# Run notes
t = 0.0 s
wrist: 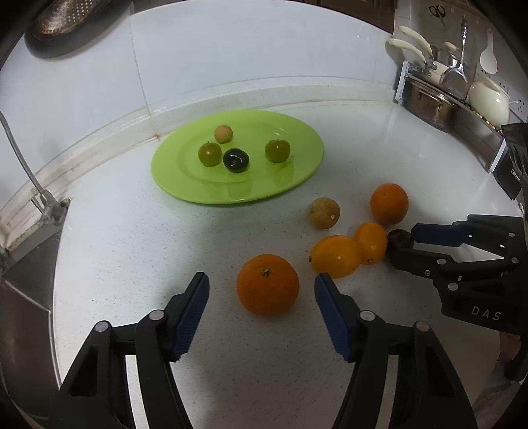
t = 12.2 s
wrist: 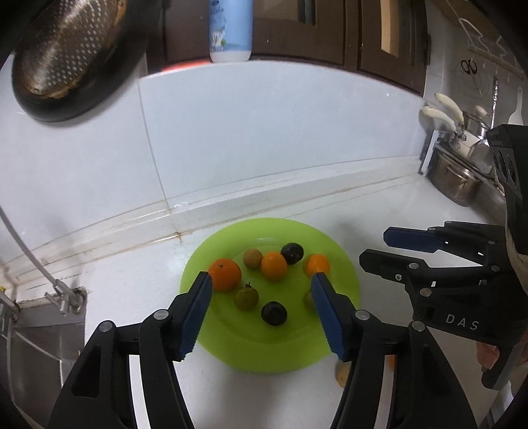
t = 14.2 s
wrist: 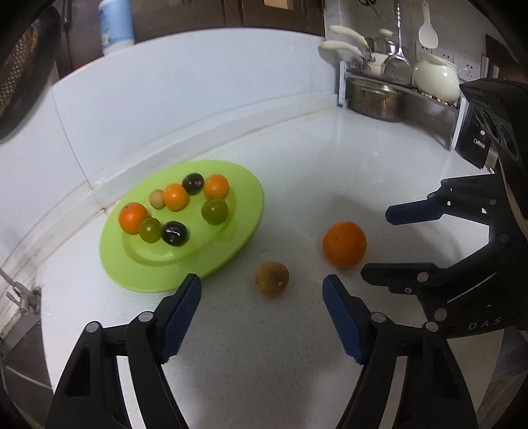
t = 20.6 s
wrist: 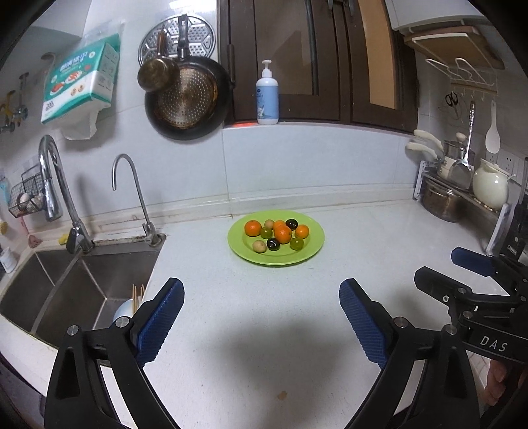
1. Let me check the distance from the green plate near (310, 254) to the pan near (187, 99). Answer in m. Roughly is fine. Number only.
0.44
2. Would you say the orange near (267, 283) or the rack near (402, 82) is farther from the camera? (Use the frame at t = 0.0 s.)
rack
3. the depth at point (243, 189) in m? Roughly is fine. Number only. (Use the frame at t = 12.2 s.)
0.33
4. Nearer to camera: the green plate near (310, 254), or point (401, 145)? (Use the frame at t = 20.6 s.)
green plate near (310, 254)
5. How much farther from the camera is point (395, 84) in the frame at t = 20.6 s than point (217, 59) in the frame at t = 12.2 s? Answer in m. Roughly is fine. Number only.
0.30
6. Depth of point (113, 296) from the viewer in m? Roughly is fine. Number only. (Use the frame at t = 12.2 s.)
0.22
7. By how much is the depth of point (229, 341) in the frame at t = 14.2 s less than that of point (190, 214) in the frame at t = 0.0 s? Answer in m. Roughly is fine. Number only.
0.05
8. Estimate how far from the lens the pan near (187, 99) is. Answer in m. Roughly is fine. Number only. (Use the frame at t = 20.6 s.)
0.39
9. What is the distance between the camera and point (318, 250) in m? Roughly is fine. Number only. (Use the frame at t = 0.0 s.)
0.14
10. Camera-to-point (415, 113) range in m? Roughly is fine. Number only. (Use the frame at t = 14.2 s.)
0.51
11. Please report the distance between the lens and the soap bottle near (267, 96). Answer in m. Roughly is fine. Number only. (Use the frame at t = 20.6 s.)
0.45
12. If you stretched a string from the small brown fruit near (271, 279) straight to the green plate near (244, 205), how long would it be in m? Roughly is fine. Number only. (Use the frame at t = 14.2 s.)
0.10
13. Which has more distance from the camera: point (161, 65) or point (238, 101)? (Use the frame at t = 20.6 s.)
point (238, 101)
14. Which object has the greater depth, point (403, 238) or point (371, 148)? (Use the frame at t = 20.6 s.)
point (371, 148)
